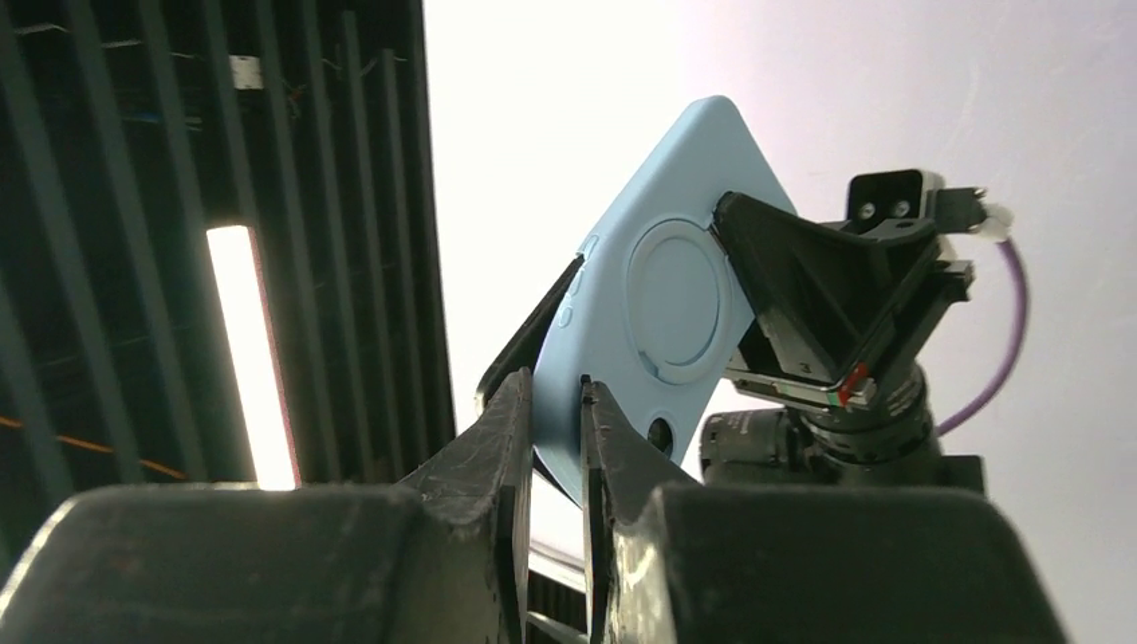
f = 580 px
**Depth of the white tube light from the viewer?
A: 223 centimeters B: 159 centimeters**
B

